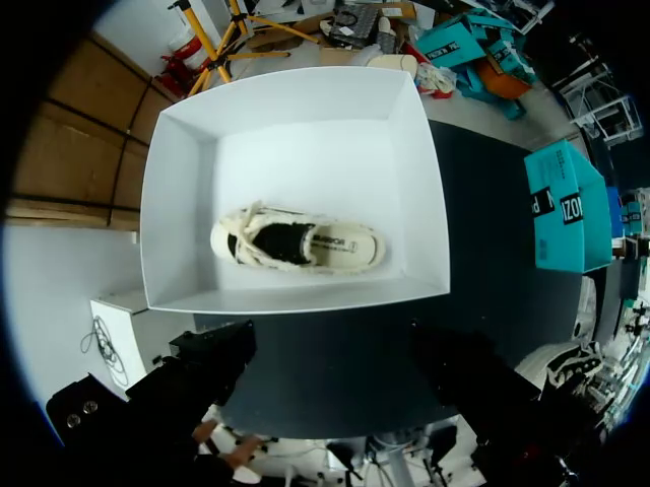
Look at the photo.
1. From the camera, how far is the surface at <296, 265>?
Approximately 10 in.
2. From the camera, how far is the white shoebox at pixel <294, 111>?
Approximately 12 in.
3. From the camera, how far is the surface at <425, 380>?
Approximately 14 in.
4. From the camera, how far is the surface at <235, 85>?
Approximately 8 in.
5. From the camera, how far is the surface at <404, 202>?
Approximately 13 in.
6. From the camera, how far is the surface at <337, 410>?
Approximately 14 in.
